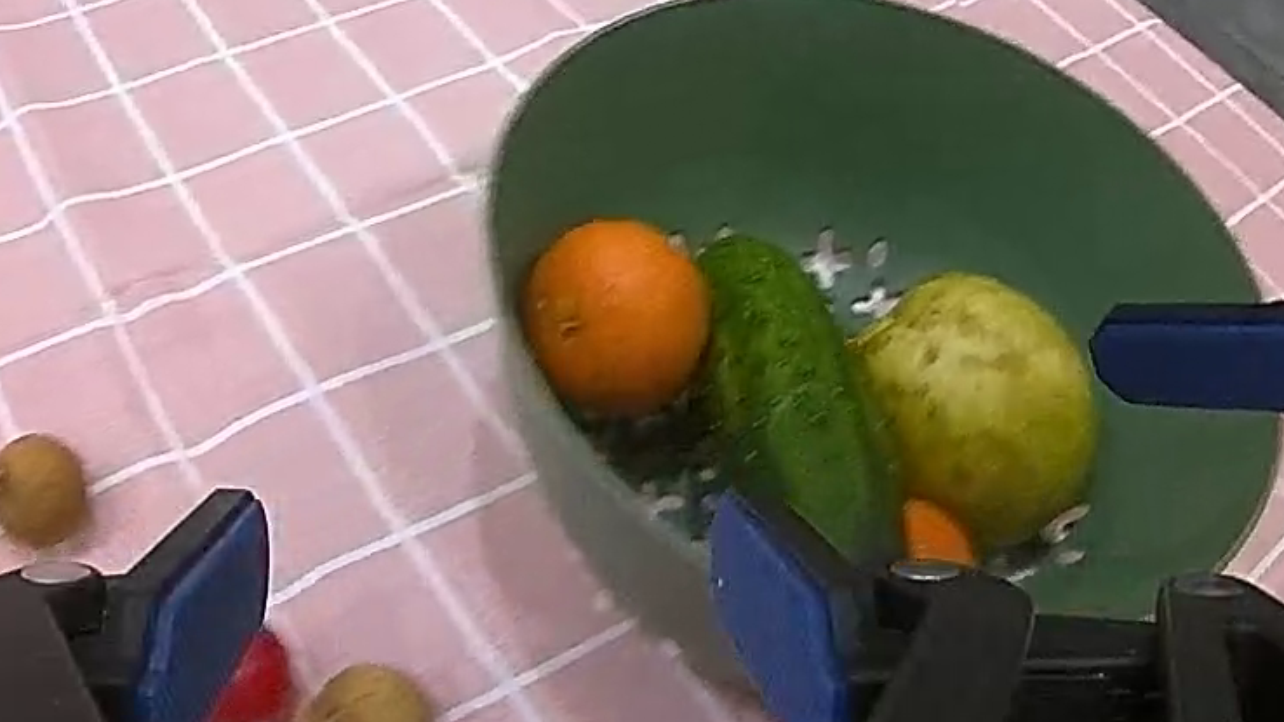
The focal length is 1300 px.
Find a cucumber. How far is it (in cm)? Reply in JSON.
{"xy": [794, 394], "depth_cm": 26.6}
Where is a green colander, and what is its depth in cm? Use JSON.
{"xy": [848, 106], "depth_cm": 36.4}
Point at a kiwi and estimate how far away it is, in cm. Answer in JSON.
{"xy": [37, 488], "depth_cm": 28.7}
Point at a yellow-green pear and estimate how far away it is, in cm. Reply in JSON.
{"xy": [980, 380], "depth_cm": 28.9}
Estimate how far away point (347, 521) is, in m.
0.313
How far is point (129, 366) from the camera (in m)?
0.338
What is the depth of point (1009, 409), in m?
0.286
